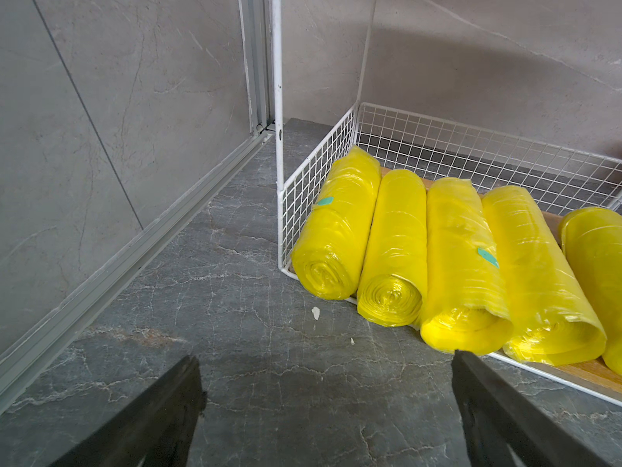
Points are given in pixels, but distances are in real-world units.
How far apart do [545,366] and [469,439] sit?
156 millimetres

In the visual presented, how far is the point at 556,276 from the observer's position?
0.160 metres

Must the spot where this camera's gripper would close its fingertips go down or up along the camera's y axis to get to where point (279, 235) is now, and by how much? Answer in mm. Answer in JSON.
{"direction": "up", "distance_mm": 46}

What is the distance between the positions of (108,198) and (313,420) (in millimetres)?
273

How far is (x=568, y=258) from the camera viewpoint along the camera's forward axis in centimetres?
21.8

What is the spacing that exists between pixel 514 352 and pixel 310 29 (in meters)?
0.476

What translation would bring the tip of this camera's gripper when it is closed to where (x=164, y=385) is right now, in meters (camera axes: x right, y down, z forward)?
(-0.050, -0.005, -0.015)

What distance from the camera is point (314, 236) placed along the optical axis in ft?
0.592

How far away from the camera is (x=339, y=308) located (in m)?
0.210

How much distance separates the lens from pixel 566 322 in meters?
0.155

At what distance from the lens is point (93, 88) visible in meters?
0.239

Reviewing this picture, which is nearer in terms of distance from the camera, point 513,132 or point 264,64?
point 513,132

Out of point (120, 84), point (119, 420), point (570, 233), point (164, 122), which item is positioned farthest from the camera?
point (164, 122)

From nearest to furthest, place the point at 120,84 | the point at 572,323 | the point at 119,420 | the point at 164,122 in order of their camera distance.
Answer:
the point at 119,420 → the point at 572,323 → the point at 120,84 → the point at 164,122

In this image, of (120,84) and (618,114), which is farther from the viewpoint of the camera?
(618,114)

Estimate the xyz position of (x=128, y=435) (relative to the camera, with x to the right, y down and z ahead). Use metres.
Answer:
(-0.044, 0.046, 0.068)

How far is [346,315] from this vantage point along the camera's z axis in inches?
8.09

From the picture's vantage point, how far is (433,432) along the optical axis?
155mm

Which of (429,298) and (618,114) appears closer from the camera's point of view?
(429,298)

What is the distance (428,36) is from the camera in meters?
0.365

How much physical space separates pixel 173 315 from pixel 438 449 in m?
0.190

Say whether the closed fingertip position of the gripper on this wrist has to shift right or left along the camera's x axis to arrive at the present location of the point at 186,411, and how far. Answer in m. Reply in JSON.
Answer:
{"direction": "left", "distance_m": 0.048}

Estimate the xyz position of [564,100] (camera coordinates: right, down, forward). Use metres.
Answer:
(0.374, -0.183, 0.353)

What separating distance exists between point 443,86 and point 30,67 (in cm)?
46.9

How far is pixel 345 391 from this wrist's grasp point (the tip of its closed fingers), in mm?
88

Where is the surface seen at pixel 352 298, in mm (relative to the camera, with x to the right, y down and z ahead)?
(34, 49, 213)

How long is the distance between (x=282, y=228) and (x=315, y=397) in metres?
0.105
